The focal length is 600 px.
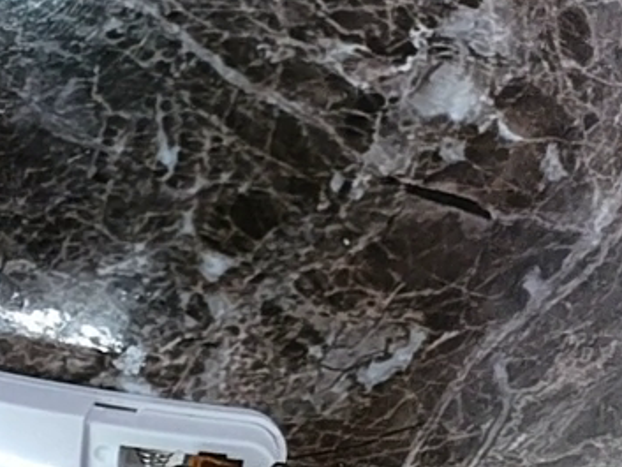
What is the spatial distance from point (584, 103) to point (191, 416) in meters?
0.094

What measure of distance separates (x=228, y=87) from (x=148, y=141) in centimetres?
1.7

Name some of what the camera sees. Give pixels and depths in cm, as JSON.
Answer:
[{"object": "dark marble table", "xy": [263, 76], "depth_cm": 10.1}]

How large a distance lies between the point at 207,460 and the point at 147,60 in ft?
0.230

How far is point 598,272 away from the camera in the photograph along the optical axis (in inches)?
4.44

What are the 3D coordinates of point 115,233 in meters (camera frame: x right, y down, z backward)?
(-0.035, 0.000, -0.104)

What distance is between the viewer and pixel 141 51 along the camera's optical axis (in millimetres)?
98

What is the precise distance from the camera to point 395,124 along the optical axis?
10.4 cm

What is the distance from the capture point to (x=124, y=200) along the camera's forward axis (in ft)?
0.336

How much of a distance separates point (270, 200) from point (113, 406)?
47mm

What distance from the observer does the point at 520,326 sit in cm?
11.3

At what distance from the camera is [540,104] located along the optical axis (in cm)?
10.6

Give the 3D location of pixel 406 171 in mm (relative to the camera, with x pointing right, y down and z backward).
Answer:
(17, -11, -106)

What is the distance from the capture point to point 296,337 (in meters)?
0.110

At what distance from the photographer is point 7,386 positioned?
9.7cm
